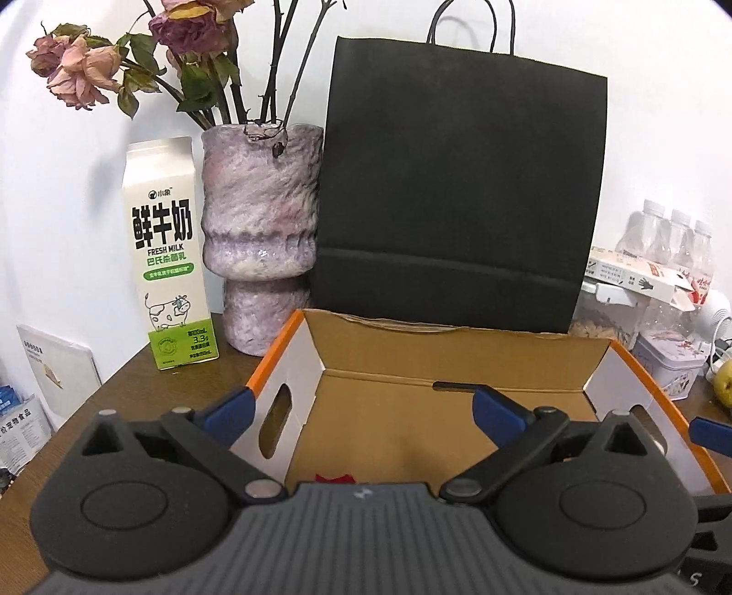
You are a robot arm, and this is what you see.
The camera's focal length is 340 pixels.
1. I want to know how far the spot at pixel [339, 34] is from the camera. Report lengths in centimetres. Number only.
31.1
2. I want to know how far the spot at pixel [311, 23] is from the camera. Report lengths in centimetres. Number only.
30.7
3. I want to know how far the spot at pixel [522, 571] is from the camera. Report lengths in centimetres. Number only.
3.6
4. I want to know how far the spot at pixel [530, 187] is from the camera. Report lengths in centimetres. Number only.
25.5
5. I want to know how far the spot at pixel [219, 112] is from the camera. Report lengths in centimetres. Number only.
27.3
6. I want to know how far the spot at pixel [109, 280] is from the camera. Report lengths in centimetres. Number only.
49.1
